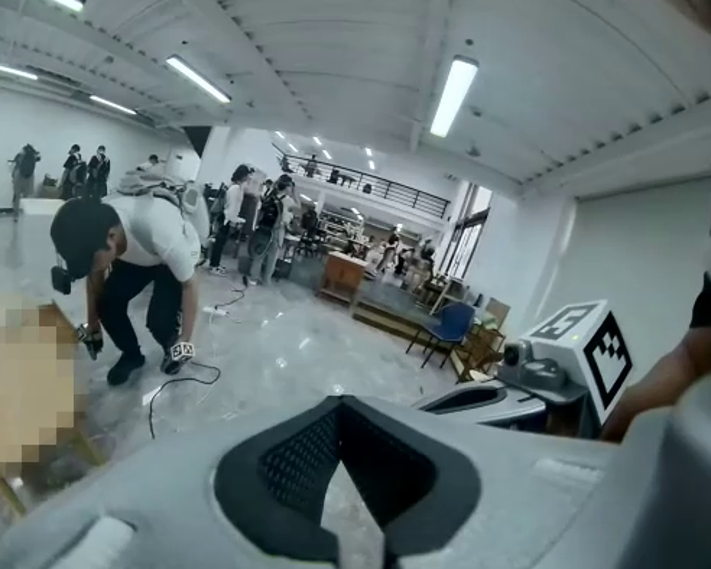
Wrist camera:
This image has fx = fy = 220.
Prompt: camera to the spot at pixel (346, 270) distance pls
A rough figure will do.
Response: The depth is 3.4m.

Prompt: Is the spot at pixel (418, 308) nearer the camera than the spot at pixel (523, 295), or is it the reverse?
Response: Closer: the spot at pixel (523, 295)

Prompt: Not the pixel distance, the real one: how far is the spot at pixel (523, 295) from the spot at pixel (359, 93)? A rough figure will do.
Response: Just about 3.3m.

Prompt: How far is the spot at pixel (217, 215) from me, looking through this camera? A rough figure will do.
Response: Maybe 2.6m.

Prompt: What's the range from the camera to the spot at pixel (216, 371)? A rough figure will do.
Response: Looks like 1.2m.

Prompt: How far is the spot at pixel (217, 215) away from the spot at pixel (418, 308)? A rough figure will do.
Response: 3.6m or so.

